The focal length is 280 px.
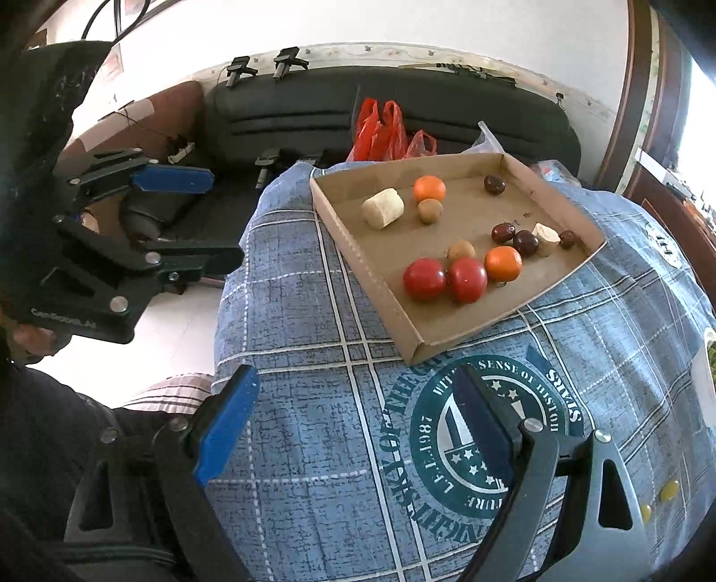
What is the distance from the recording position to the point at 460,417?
0.155 m

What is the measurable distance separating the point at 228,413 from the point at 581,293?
0.320m

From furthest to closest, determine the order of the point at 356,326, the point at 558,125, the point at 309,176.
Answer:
1. the point at 558,125
2. the point at 309,176
3. the point at 356,326

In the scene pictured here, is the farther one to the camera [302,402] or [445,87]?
[445,87]

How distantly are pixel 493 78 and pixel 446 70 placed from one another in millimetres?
221

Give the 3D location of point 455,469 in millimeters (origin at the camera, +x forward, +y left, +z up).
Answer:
(135, -61, -105)

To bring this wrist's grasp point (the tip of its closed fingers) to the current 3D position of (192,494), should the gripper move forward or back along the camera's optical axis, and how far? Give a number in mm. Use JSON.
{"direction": "back", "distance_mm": 84}

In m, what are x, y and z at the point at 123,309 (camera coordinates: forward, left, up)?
(0.069, 0.079, -0.005)

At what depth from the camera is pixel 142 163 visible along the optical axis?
12.4 centimetres

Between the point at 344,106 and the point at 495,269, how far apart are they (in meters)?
1.066

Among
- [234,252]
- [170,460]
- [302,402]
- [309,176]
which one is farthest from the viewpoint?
[309,176]

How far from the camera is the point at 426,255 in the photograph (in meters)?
0.242

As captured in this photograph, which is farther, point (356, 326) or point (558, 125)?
point (558, 125)

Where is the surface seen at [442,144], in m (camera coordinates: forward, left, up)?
(0.958, -0.354, 0.609)

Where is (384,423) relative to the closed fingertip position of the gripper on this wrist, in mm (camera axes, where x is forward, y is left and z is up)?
(25, -17, -41)

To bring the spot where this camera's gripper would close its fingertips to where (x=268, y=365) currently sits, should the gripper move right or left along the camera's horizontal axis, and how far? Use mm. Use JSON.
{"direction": "left", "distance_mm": 58}

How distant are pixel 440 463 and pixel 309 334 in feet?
0.402

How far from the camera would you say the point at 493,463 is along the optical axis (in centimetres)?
6.9

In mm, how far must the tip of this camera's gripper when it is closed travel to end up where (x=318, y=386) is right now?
48

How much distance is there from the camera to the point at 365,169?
0.911 ft

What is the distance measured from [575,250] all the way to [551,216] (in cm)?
6.3

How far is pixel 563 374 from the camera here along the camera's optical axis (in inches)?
6.67

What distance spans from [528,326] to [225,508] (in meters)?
0.258

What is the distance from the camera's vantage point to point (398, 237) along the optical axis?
0.255 m

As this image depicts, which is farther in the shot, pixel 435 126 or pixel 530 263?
pixel 435 126

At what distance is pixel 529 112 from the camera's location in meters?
0.800

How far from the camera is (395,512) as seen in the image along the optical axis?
0.119m
